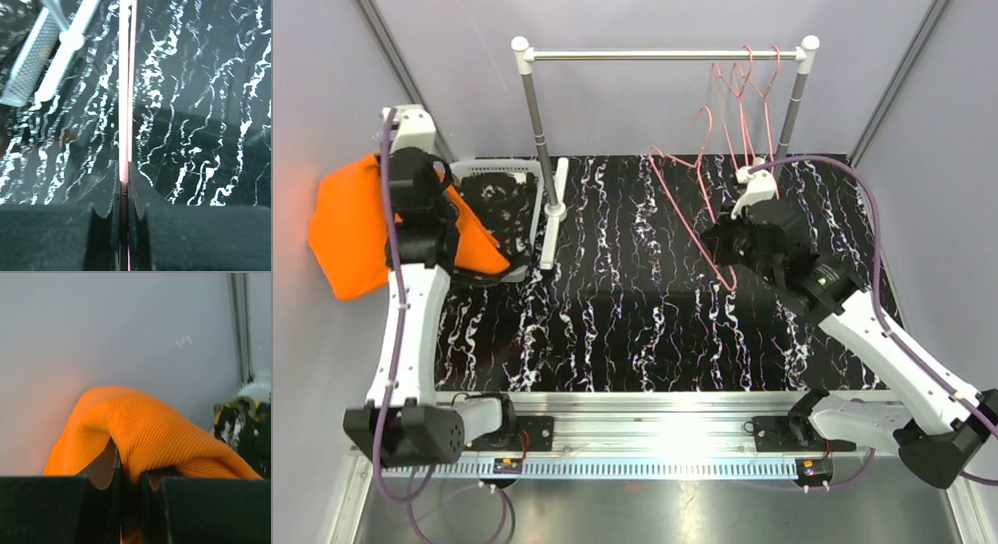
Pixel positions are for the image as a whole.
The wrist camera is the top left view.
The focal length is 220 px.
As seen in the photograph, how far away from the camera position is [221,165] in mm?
414

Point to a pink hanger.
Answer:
(125, 113)

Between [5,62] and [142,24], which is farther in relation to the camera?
[142,24]

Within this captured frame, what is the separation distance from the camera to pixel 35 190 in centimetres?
48.8

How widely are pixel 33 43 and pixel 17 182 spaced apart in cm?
32.3

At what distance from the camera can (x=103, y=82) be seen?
52.7 centimetres

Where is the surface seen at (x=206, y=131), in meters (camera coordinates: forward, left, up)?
(0.439, -0.138, 0.007)

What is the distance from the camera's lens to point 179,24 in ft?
1.724

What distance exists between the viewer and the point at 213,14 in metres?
0.511

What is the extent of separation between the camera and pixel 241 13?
19.50 inches

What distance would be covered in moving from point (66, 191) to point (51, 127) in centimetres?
16.1

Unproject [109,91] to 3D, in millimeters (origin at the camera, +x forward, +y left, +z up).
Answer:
(516, 62, 102)

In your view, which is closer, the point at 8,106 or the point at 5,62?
the point at 5,62

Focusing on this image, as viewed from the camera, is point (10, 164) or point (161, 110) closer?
point (161, 110)

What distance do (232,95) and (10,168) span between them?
527 mm

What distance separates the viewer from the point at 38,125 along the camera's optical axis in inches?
21.16

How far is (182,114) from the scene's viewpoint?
0.460 meters

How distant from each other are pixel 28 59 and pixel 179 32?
1.164 ft
